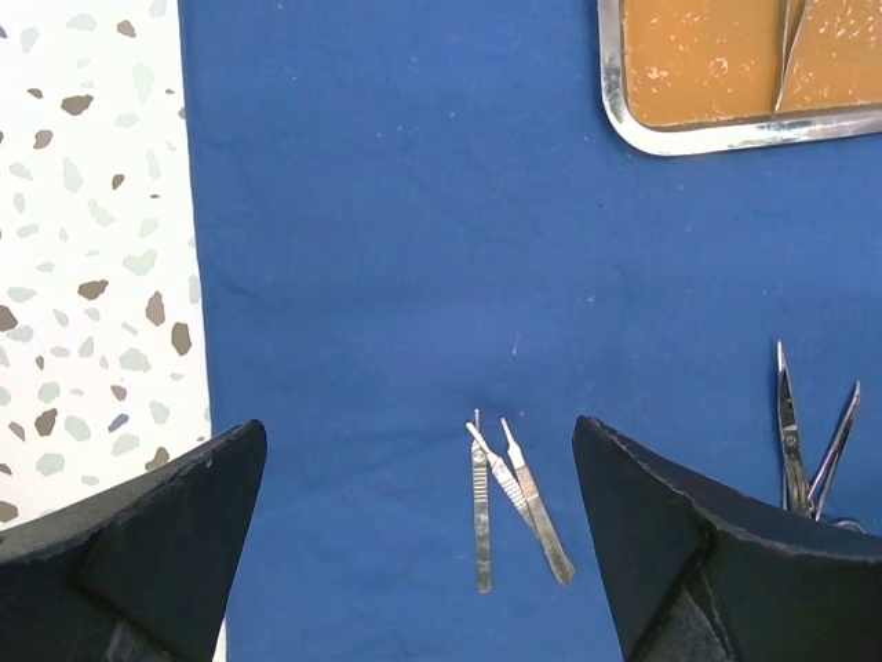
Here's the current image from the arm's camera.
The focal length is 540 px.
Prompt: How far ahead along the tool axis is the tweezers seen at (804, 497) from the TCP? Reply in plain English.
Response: Ignoring sideways offset, the tweezers seen at (804, 497) are ahead of the fingertips along the approach axis by 2.4 inches.

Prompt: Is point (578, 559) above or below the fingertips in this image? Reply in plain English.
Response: In the image, point (578, 559) is below the fingertips.

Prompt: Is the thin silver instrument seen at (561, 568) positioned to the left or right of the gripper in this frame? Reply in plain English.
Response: Compared with the jaws, the thin silver instrument seen at (561, 568) is off to the right.

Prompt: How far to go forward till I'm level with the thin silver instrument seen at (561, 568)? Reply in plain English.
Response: Along the tool axis, the thin silver instrument seen at (561, 568) sits beyond the tool tip by 1.4 inches.

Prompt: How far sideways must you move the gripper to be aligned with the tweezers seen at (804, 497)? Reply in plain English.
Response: Seen from the wrist camera, the tweezers seen at (804, 497) are offset from the fingertips by 9.0 inches to the right.

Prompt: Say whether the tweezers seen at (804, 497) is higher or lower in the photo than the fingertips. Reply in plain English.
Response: The tweezers seen at (804, 497) is lower in the photo.

